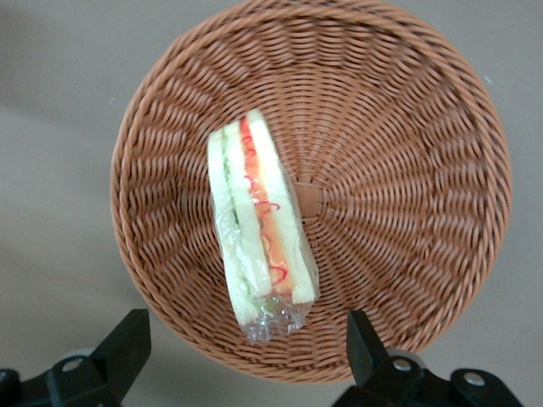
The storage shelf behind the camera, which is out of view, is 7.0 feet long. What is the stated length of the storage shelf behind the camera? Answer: 7.0 feet
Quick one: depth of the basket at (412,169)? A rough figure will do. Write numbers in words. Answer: two hundred seventy-seven millimetres
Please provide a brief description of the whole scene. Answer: A wrapped sandwich with white bread and a red and orange filling lies in a round, brown woven basket. The basket rests on a plain grey surface. Two black gripper fingers are visible at the lower edge of the view.
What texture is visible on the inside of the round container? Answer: It has a woven texture, with strands radiating outward from the centre.
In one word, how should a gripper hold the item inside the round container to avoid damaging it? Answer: Gently
